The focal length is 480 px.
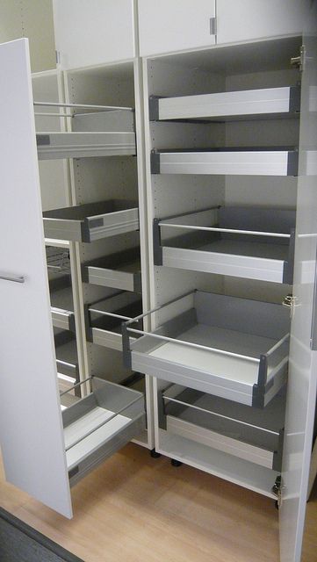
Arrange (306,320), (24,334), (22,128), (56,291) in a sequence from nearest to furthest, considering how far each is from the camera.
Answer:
(306,320) → (22,128) → (24,334) → (56,291)

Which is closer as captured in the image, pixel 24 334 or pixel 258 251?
pixel 24 334

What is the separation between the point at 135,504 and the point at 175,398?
0.49 metres

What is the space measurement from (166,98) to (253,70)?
565 millimetres

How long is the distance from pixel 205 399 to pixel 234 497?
454 millimetres

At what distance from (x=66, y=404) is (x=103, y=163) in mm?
1271

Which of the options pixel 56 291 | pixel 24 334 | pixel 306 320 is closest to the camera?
pixel 306 320

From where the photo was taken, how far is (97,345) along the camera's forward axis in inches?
94.3

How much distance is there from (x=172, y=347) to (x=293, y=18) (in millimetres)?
1297

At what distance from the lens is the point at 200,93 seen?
2156mm

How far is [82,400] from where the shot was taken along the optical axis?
2.29m

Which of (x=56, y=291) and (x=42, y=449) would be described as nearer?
(x=42, y=449)

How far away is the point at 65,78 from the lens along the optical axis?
204 centimetres

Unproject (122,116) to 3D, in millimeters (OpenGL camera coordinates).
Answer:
(-144, 657, -1917)

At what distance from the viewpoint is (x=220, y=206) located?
2293 millimetres

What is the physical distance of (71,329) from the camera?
2365 millimetres

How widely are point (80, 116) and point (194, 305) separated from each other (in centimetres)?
100

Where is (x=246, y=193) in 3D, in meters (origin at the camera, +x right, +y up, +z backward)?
(0.42, 0.42, -2.29)

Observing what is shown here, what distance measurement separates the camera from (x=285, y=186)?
7.11 feet

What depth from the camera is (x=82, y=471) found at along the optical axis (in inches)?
71.7

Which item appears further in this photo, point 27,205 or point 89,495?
point 89,495

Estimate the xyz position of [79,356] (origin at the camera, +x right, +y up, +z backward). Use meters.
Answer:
(-0.39, -0.38, -2.37)

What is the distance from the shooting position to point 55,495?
1803 mm
